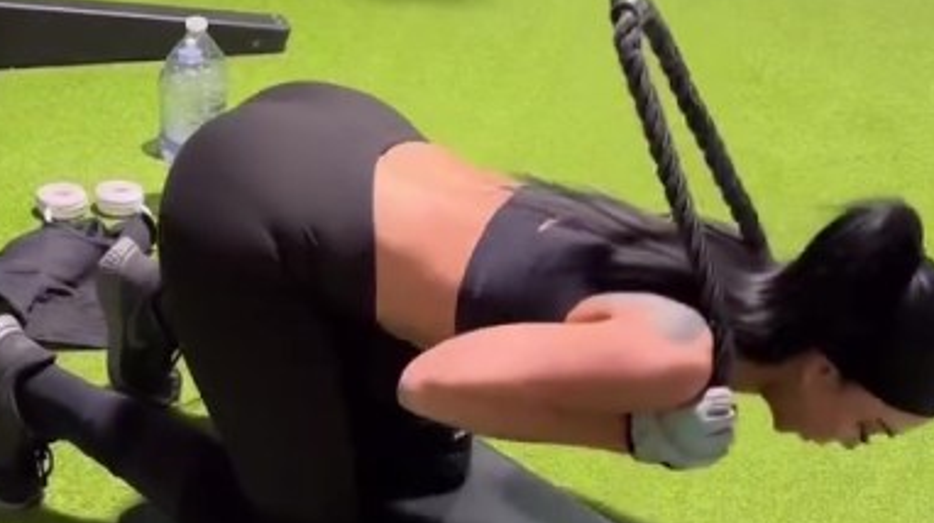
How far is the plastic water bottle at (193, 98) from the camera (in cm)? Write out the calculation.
Edge pixels: (186, 18), (183, 146)
Physical span: about 20.4 cm
Span in the image = sqrt((186 - 183)^2 + (146 - 18)^2) = 128 px
Focal length: about 1960 px
Depth = focal length * physical span / span in the image = 1960 * 20.4 / 128 = 312.4 cm
